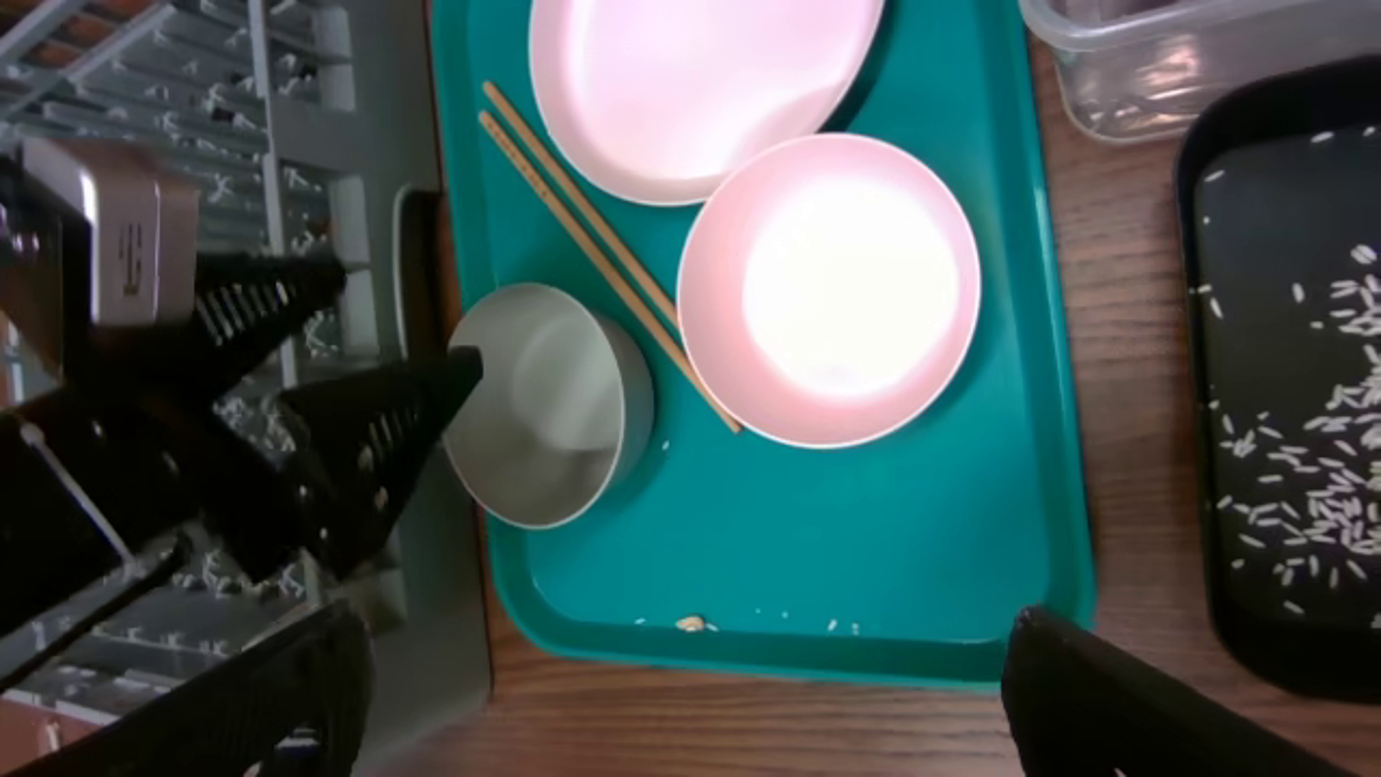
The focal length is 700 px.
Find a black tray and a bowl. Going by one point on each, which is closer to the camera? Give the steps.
Black tray: pixel (1278, 171), depth ≈ 23.6 cm
Bowl: pixel (549, 430), depth ≈ 39.3 cm
Compare the depths: 23.6 < 39.3
Closer: black tray
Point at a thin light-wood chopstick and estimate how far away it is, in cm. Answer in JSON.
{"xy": [510, 115], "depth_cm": 39.7}
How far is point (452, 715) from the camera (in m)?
0.410
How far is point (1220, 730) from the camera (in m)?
0.061
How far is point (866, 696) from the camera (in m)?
0.317
